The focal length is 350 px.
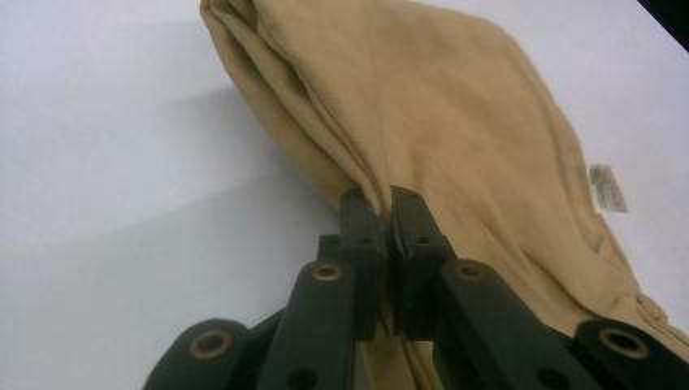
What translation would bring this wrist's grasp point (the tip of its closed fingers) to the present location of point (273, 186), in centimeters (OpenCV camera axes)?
(-3.9, -1.1, 3.2)

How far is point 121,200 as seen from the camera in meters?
0.123

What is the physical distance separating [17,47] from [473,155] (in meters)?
0.204

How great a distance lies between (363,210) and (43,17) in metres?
0.160

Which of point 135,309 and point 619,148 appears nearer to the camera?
point 135,309

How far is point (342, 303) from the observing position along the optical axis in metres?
0.064

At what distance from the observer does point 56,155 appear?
0.404 ft

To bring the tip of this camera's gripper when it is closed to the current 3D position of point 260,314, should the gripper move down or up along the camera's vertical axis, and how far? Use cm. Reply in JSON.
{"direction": "down", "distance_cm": 3.4}

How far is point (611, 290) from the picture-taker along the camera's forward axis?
0.572 ft

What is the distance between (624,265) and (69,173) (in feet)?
0.858

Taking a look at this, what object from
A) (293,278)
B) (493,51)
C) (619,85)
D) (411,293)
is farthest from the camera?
(619,85)

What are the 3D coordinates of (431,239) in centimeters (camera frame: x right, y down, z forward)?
(2.0, 1.0, 8.2)

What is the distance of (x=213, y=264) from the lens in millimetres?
124

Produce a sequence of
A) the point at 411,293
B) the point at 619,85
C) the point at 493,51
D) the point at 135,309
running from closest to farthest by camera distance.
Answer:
the point at 411,293
the point at 135,309
the point at 493,51
the point at 619,85

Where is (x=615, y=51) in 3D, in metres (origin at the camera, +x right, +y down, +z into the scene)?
(0.241, -0.128, 0.312)

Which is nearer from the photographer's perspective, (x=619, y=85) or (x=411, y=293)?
(x=411, y=293)

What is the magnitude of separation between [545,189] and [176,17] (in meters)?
0.209

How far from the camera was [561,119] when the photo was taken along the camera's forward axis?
0.223 metres

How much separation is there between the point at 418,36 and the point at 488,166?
8.2 cm

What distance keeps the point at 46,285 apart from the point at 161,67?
96 millimetres

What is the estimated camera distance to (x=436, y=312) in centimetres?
7.8

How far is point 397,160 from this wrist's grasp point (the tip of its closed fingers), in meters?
0.061

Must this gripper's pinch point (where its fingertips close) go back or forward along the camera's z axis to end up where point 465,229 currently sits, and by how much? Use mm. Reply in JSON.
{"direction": "forward", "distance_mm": 50}

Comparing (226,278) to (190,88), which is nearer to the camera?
(226,278)

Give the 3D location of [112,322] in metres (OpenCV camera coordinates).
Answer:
(-0.071, 0.039, 0.107)

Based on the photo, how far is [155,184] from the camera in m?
0.130

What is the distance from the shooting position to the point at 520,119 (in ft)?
0.677
